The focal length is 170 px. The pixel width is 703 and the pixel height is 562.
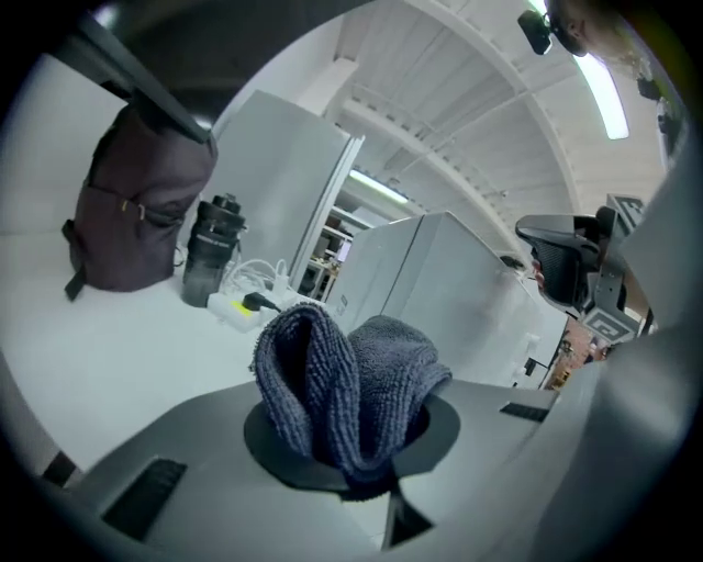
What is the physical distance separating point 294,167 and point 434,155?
233.9 centimetres

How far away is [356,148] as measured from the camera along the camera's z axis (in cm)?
64.6

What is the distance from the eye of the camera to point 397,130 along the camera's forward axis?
1.72 meters

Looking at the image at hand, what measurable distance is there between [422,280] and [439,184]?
11.028 feet

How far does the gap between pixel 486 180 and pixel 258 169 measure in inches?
115.90

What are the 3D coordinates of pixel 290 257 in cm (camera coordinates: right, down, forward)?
(-24.5, -8.2, 66.5)

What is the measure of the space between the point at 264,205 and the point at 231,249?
0.42 meters

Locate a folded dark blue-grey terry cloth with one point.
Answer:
(348, 381)

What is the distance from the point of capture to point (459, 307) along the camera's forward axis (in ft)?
0.52

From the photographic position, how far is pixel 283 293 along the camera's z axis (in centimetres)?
39.9

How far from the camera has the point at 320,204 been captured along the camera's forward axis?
0.66 meters

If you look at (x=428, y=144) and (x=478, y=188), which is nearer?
(x=428, y=144)

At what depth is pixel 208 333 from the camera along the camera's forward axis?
0.20 m

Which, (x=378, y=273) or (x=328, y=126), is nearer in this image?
(x=378, y=273)

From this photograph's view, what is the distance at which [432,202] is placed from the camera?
3.28 meters

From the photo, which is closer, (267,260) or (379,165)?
(267,260)

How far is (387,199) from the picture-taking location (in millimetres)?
3731

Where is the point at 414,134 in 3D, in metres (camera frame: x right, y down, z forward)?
(0.891, -1.951, 1.751)
